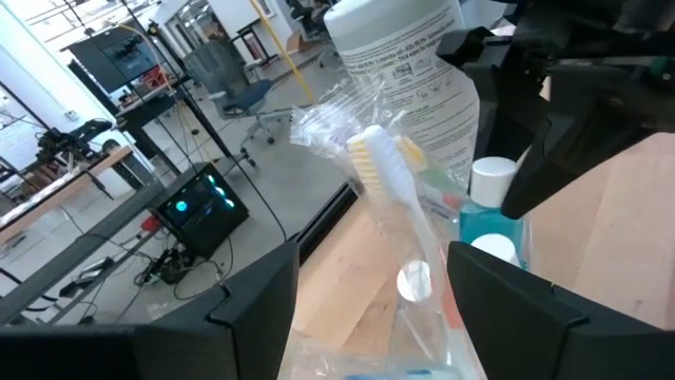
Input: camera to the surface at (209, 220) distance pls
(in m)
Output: Around 2.309 metres.
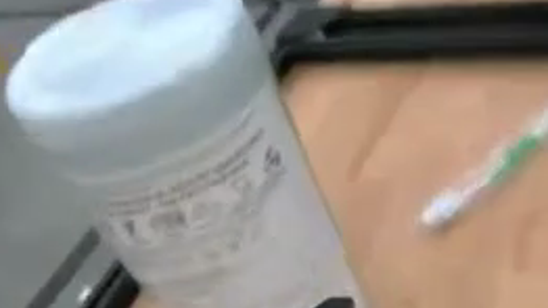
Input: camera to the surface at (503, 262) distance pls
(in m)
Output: Around 0.402 metres.
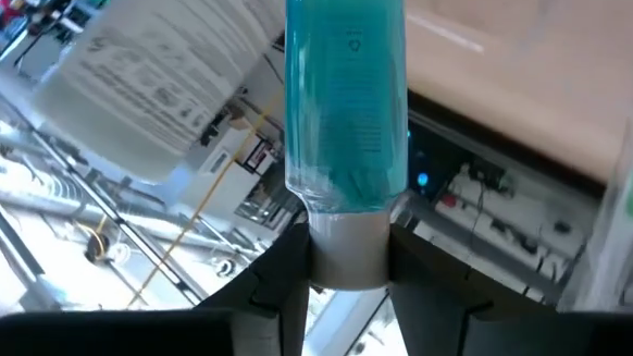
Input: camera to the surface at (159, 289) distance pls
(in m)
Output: Around 3.817 metres.
